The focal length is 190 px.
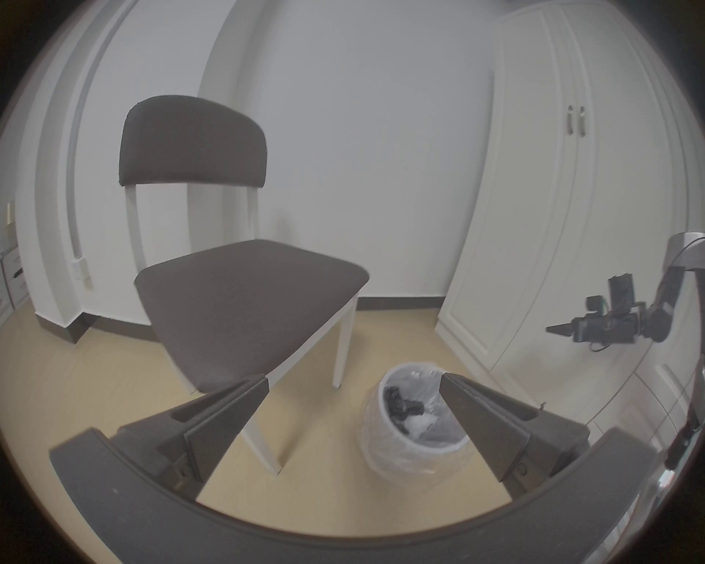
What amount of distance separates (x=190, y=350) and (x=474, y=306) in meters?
0.90

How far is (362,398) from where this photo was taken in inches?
22.74

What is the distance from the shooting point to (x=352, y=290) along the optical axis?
34.2 cm

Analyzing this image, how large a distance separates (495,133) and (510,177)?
0.757ft

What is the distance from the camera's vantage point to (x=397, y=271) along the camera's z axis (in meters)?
1.02

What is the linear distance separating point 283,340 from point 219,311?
3.83 inches

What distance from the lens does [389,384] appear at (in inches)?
15.25

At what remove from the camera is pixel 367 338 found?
86.8 centimetres

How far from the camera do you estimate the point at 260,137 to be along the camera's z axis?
16.49 inches

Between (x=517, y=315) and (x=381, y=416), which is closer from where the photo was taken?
(x=381, y=416)

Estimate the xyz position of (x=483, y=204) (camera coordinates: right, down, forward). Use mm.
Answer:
(557, -333, 676)

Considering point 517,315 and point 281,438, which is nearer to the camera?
point 281,438

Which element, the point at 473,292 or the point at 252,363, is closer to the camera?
the point at 252,363

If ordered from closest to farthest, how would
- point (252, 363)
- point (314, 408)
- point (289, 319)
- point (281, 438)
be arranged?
point (252, 363), point (289, 319), point (281, 438), point (314, 408)

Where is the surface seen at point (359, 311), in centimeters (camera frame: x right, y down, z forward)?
(3.6, 16.3, 106.1)

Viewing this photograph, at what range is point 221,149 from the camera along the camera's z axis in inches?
13.06

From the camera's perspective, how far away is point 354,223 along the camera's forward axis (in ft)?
2.76

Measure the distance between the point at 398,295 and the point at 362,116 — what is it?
0.93 meters

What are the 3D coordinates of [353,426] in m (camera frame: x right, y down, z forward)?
(0.001, 0.427, 0.482)

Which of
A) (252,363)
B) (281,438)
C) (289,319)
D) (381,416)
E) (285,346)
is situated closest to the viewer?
(252,363)

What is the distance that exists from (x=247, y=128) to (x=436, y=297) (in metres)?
1.26

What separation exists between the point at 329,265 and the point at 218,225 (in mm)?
566

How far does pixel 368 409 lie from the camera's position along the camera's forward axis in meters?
0.35
